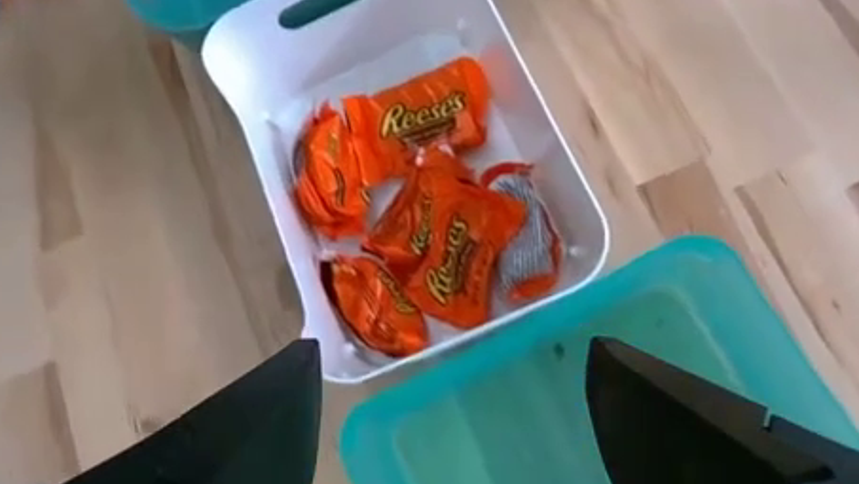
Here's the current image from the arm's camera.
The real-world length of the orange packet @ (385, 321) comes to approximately 0.064 metres.
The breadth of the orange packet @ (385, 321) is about 0.034 metres.
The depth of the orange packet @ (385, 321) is 0.319 metres.
